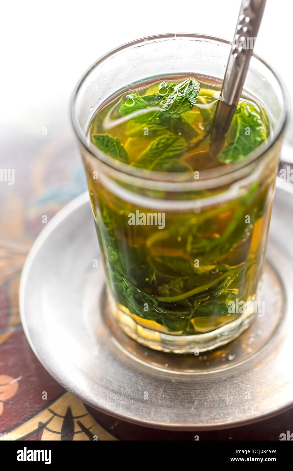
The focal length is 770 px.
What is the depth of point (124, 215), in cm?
24.0
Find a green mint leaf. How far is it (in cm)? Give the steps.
Position in the image: (163, 101)
Edge pixels: (120, 112), (199, 90)
Apparent size = √((199 − 120)² + (112 − 90)²) = 82 px
Actual size ≈ 2.8 cm
Distance = focal length × actual size / apparent size = 770 × 2.8 / 82 = 26.3 cm
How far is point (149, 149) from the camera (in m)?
0.249
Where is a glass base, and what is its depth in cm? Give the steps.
Position in the image: (179, 339)
Edge pixels: (120, 327), (242, 331)
Apparent size = √((242 − 120)² + (331 − 327)²) = 122 px
Actual size ≈ 4.4 cm
Distance = focal length × actual size / apparent size = 770 × 4.4 / 122 = 27.8 cm
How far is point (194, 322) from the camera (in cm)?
26.5
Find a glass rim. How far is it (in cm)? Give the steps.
Position in the image: (175, 176)
Edge pixels: (73, 127), (280, 135)
Apparent size = √((280 − 73)² + (135 − 127)²) = 207 px
Actual size ≈ 6.1 cm
Distance = focal length × actual size / apparent size = 770 × 6.1 / 207 = 22.7 cm
